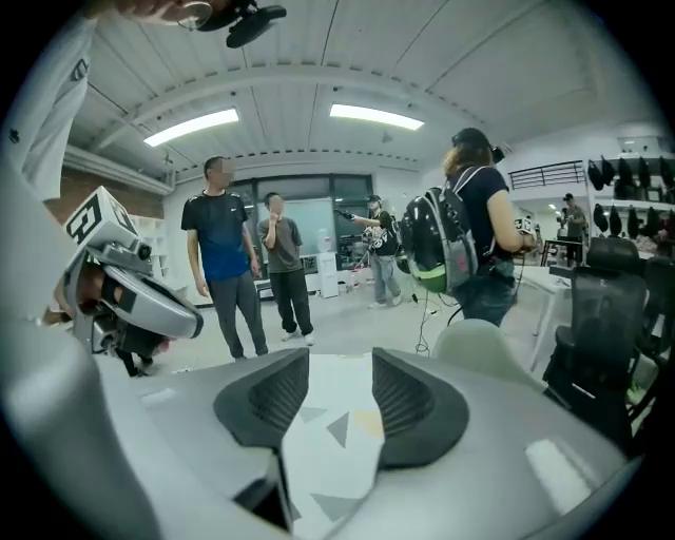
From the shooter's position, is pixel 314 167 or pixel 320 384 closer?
pixel 320 384

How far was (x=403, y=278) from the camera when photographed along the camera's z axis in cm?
324.8

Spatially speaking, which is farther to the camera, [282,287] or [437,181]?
[437,181]

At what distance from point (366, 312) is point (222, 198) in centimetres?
218.6

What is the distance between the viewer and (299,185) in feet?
10.620

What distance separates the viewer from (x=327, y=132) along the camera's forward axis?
2.146 metres

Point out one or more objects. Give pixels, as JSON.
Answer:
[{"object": "backpack", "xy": [464, 244]}, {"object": "cloth", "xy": [331, 452]}]

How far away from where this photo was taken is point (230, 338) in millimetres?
1173

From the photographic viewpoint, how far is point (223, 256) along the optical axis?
103.2 centimetres

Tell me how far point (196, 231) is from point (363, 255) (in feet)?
10.187

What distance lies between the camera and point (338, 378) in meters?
0.377

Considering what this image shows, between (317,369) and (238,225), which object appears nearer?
(317,369)

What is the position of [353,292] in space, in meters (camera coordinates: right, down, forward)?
(0.349, 0.451, 3.162)

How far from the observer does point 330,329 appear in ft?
6.430

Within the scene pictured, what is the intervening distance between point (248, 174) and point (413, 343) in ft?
13.196

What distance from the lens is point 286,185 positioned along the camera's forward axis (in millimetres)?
3174

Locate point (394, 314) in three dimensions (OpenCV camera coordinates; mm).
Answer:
(825, 630, 2132)

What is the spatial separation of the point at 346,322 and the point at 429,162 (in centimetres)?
396.2
